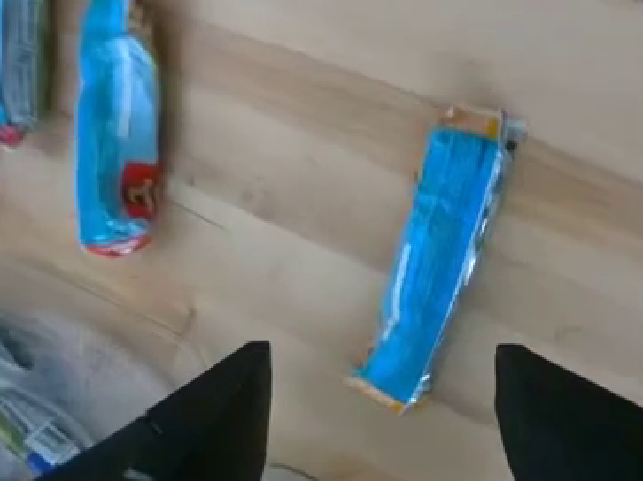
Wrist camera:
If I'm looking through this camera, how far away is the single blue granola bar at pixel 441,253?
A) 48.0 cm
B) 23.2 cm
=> B
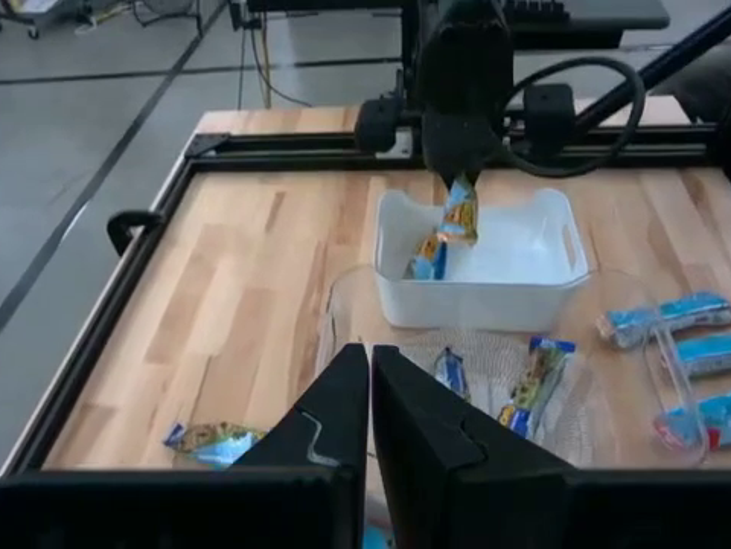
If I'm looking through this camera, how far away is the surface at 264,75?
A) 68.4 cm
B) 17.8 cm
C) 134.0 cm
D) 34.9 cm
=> C
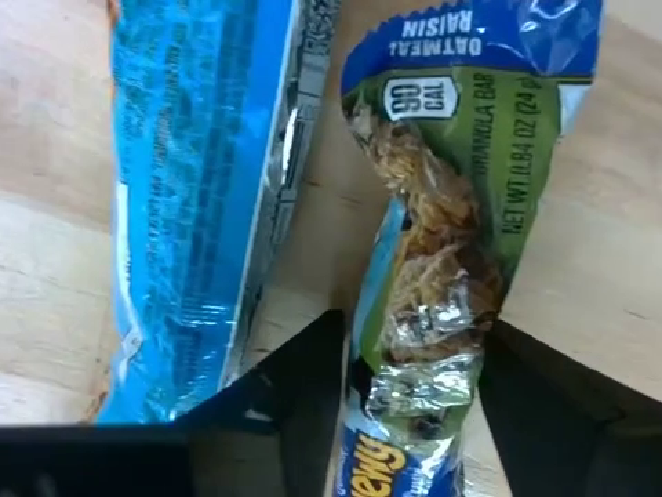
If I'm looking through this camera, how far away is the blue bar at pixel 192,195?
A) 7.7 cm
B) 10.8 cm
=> A
